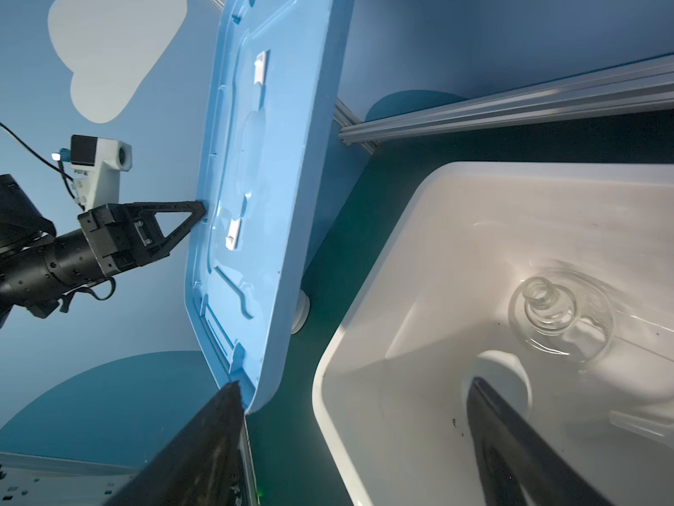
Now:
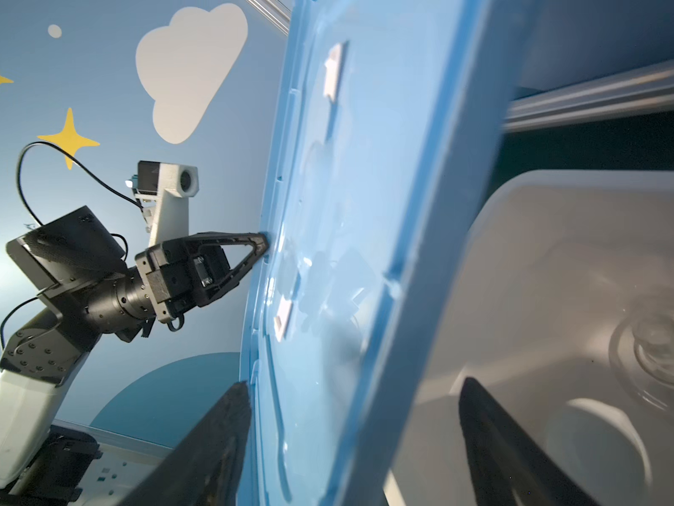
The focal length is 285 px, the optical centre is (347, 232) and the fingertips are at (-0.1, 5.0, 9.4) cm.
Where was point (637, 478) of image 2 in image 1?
[523, 405]
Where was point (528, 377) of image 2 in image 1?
[450, 339]
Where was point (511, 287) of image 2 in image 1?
[438, 262]
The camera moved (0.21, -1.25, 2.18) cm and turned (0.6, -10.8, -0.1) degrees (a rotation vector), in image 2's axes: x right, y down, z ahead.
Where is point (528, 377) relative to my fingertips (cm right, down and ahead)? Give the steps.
In image 1: (450, 339)
Lens distortion: small
Without the rotation = (450, 339) rotated by (-0.6, 10.8, 0.1) degrees = (516, 353)
Shift in y = 353 - 377 = -24 px
Pixels from centre = 353 - 232 = 121 px
Depth = (focal length · move down - pixels from centre · move ahead) / shift = (285 · (-1.25) - 121 · 2.18) / (-24) = (-356.25 - 263.78) / (-24) = -620.03 / (-24) = 25.8 cm
Right of the camera ≈ 16.4 cm
Down from the camera ≈ 12.4 cm
From the fingertips = (right, down, depth) - fingertips = (16.4, 12.4, 25.8) - (-0.1, 5.0, 9.4) = (16.5, 7.4, 16.4) cm
Would the fingertips close on that exact spot? no
